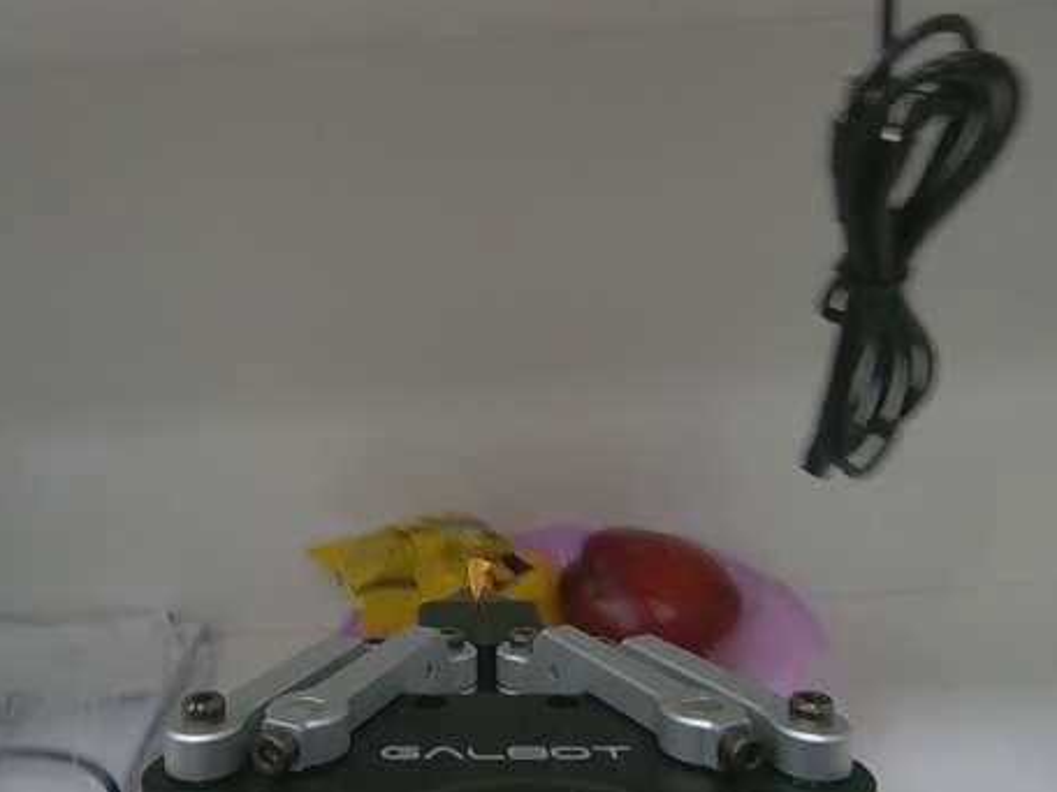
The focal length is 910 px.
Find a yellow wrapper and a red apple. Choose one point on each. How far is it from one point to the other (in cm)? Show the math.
Yellow wrapper: at (416, 561), depth: about 43.2 cm
Red apple: at (650, 584), depth: about 42.0 cm
Gap across the image: about 10.9 cm
Depth gap = 43.2 - 42.0 = 1.2 cm
Distance = sqrt(gap across the image^2 + depth gap^2) = sqrt(10.9^2 + 1.2^2) = 11.0 cm
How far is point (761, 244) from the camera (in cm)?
48.8
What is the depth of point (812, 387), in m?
0.509
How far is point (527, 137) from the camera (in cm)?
47.3
